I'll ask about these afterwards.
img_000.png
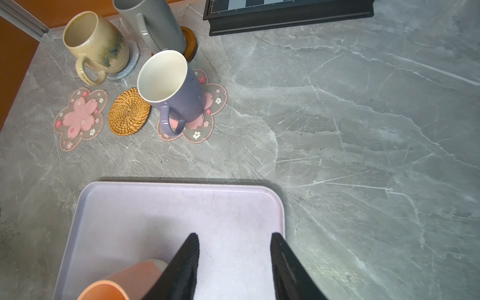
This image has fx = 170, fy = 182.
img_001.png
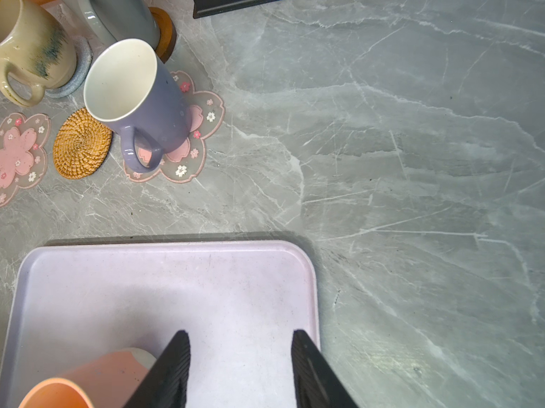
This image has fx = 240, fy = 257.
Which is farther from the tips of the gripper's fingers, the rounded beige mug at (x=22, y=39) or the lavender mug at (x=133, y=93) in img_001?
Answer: The rounded beige mug
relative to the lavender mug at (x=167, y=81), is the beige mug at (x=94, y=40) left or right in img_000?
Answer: Left
